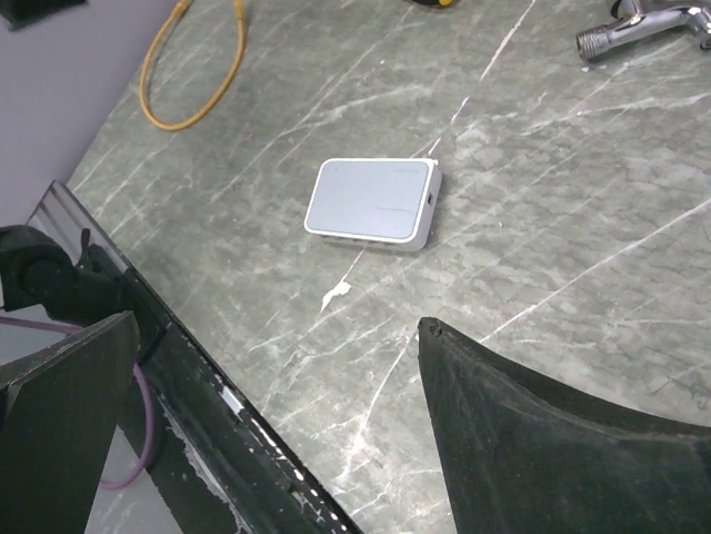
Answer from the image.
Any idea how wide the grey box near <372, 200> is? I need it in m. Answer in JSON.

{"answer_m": 0.073}

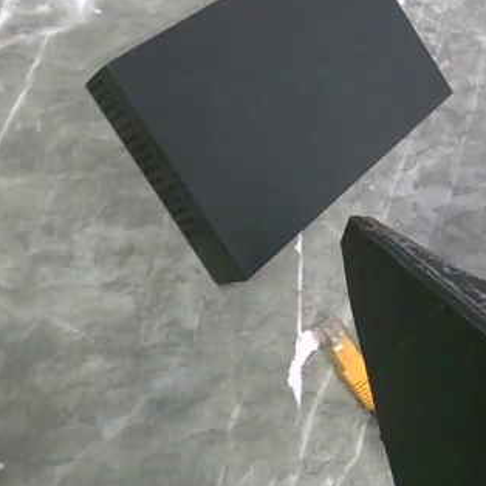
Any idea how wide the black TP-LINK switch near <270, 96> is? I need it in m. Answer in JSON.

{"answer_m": 0.098}

